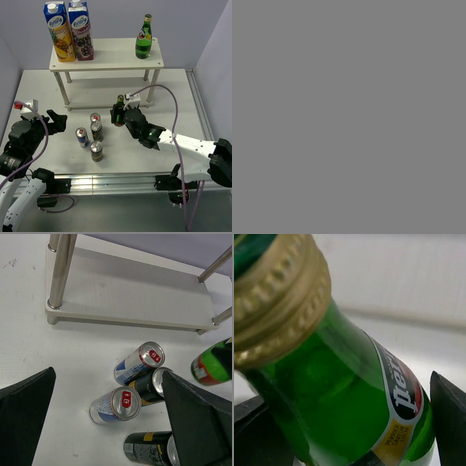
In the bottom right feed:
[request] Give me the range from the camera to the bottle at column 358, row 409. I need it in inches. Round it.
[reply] about 3 in
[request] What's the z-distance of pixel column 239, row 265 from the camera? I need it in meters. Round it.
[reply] about 0.05 m
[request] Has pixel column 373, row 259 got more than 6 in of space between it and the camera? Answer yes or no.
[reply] yes
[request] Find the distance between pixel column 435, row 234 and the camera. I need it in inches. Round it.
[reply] about 13 in
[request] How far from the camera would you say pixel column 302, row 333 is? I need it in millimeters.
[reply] about 65 mm
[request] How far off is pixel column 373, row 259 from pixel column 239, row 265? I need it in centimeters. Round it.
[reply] about 31 cm
